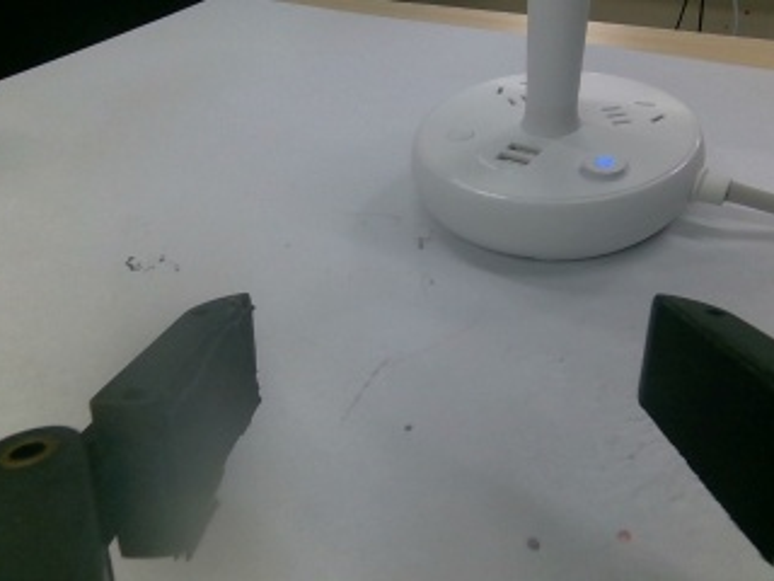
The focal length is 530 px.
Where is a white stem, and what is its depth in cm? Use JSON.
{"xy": [562, 42], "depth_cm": 18.6}
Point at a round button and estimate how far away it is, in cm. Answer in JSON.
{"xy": [603, 165], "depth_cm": 18.6}
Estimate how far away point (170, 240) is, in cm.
24.4
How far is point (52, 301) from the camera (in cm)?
22.4
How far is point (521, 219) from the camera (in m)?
0.185
